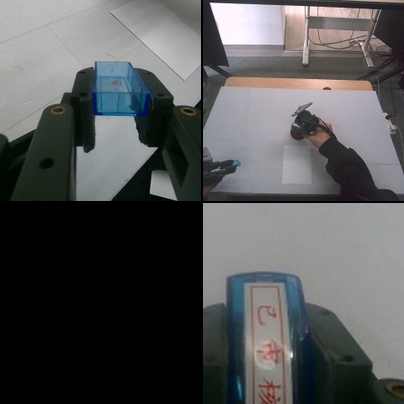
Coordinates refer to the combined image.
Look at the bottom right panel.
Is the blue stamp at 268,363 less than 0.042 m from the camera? No
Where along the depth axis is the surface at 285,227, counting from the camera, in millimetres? Around 174 mm.
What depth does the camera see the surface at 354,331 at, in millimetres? Estimated at 162 mm.
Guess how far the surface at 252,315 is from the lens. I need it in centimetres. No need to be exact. Estimated at 9 cm.
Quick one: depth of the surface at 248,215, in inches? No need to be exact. It's 7 in away.
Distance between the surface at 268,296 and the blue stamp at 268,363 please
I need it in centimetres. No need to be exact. Somewhere around 2 cm.
